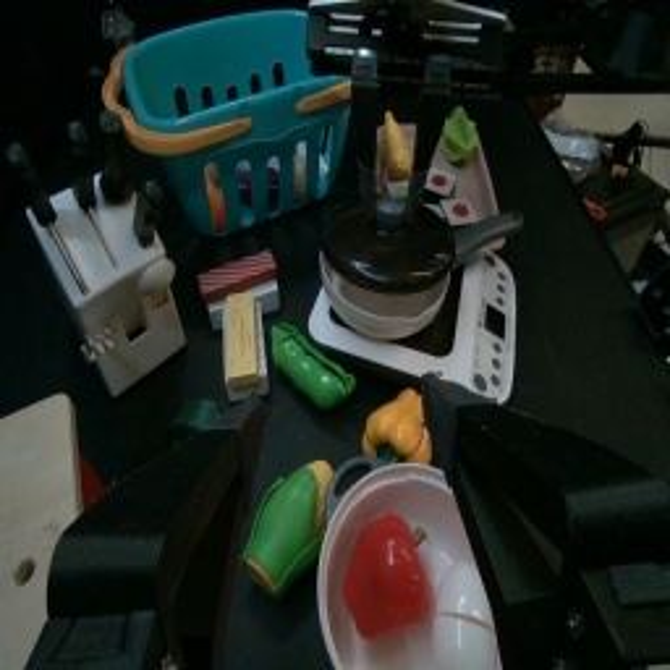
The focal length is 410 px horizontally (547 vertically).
deeper object, the point at (427,357) vs the point at (524,218)	point at (524,218)
farther of the point at (278,485) and the point at (192,268)	point at (192,268)
point-to-point distance the point at (278,485)–the point at (427,357) (centimeters)	13.0
depth reading for the point at (396,420) (centimeters)	27.7
the point at (490,352) distance from lens (centimeters)	32.1
camera range to the point at (77,577) (centimeters)	6.9
the point at (524,218) to the point at (77,577) straight line (centimeters)	46.4
distance the point at (490,352) to the point at (396,420) (centimeters)	9.8
